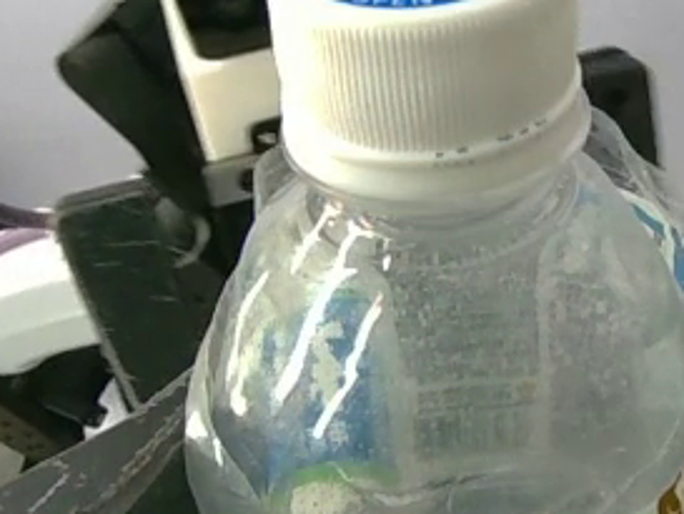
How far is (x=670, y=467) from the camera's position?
10.0cm

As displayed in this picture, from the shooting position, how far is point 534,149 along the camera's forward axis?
8.9cm

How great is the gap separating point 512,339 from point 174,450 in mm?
38

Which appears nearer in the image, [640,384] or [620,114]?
[640,384]

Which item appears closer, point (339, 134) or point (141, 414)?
point (339, 134)

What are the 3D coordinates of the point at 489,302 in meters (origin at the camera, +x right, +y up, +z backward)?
(0.015, -0.004, -0.095)

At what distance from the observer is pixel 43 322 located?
1.600ft

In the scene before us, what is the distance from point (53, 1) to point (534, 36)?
73.5 cm

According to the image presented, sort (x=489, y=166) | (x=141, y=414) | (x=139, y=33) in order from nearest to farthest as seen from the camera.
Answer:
(x=489, y=166)
(x=141, y=414)
(x=139, y=33)

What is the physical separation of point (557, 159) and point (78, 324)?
0.415 metres

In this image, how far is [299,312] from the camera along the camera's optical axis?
3.97 inches

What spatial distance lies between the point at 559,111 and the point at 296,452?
0.137ft

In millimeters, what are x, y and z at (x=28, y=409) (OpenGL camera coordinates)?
(-164, -81, -550)

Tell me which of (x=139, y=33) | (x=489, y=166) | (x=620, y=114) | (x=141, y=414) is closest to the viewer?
(x=489, y=166)

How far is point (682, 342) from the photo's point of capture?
4.11 inches

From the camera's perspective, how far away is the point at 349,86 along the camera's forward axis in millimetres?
87

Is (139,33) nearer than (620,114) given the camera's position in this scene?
No

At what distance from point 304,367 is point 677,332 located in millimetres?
40

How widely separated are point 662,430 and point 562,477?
1.3 cm

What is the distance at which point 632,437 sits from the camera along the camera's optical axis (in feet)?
0.319

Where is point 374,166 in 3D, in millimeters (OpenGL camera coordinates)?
(3, 8, -90)

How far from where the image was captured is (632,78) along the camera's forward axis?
0.223m

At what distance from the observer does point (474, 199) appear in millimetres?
91
